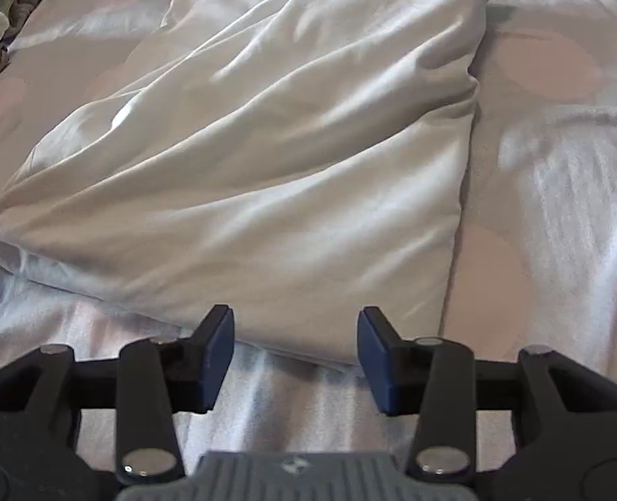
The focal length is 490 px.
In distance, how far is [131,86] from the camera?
0.997 ft

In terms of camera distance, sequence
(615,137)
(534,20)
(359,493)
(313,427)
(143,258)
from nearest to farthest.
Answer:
(359,493)
(313,427)
(143,258)
(615,137)
(534,20)

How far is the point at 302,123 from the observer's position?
244 millimetres

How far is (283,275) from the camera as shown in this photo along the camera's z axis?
0.20 metres

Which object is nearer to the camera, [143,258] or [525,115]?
[143,258]

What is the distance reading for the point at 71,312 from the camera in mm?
235

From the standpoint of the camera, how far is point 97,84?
1.158 feet

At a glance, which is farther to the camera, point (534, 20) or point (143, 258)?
point (534, 20)

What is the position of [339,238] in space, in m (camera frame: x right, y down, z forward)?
(0.013, -0.005, 0.209)

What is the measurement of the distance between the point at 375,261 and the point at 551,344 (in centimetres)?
8.2

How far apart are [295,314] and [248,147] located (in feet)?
0.30

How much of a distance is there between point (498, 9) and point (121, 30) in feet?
1.06

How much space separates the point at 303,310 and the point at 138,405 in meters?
0.12

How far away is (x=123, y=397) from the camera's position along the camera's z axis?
7.4cm

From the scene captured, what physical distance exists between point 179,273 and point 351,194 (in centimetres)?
8.3

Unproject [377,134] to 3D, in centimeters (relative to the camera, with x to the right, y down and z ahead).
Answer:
(3.5, -5.8, 24.5)

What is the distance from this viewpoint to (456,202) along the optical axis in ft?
0.70

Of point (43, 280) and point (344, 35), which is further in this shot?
point (344, 35)

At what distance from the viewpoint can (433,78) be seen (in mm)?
244

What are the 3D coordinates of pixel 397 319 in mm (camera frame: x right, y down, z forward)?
(34, 27, 190)

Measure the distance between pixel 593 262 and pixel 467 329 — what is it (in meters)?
0.07

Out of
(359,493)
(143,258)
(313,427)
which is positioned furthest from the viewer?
(143,258)

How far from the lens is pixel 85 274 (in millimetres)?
221
